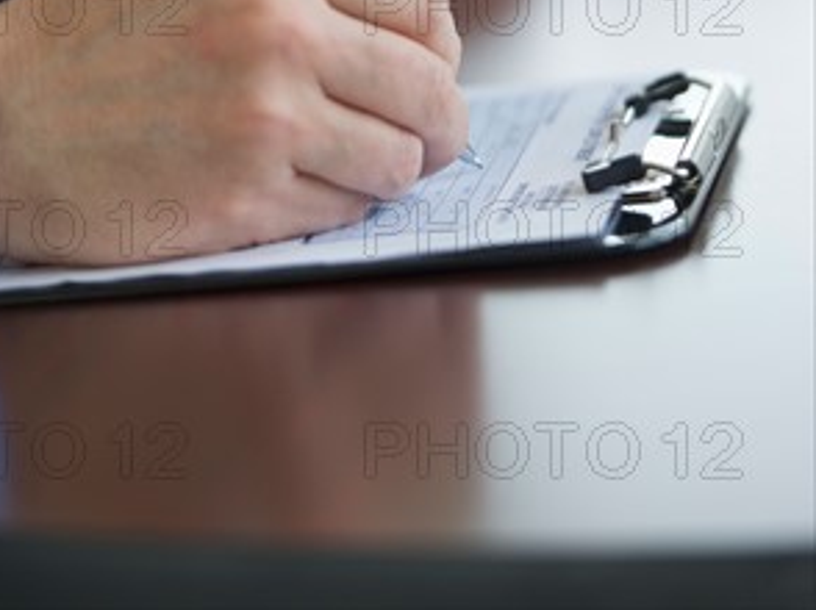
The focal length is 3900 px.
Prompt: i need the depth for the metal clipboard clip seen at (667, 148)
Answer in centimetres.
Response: 89.8 centimetres

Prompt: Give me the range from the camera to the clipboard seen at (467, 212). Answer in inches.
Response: 34.7 inches

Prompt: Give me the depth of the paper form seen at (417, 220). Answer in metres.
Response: 0.882 metres

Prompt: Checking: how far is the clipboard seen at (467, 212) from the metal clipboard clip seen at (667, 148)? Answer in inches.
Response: 2.0 inches

